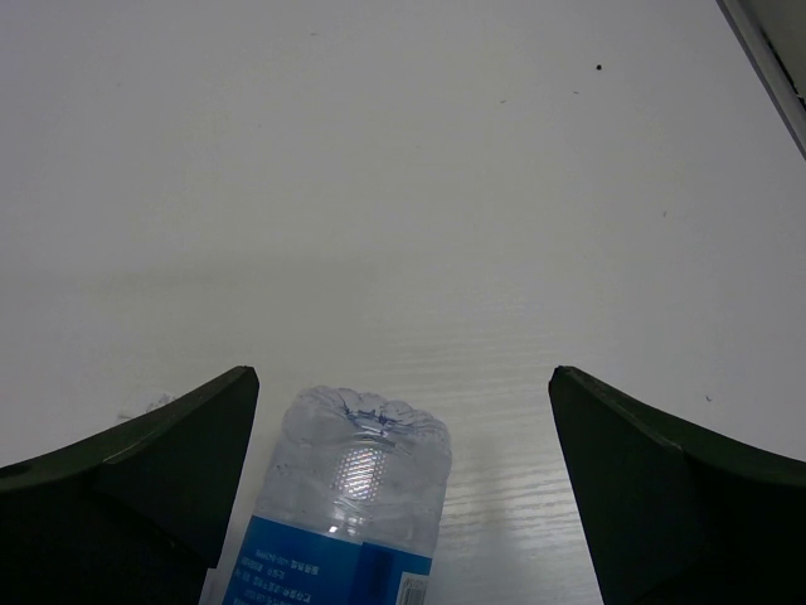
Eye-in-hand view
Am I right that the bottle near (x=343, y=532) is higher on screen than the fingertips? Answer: No.
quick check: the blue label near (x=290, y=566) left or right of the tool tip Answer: Left.
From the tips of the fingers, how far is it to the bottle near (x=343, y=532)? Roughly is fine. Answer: Approximately 2 inches.
